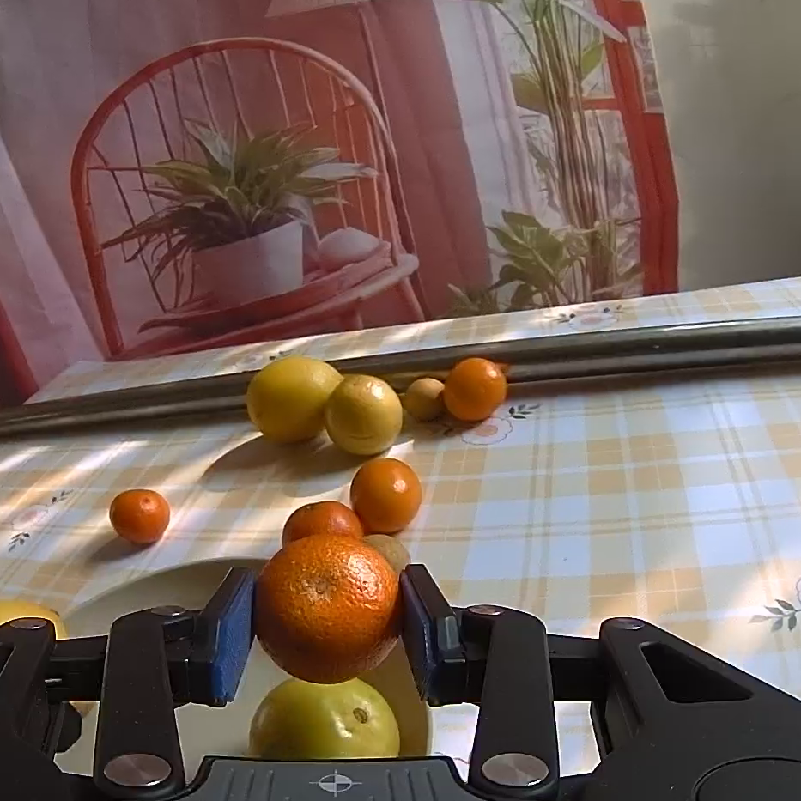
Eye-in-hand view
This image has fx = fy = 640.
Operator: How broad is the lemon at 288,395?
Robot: I'd put it at 4.9 centimeters.
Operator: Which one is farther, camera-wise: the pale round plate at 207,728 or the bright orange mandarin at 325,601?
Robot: I'd go with the pale round plate.
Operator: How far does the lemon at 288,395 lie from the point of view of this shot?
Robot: Its depth is about 38.3 centimeters.
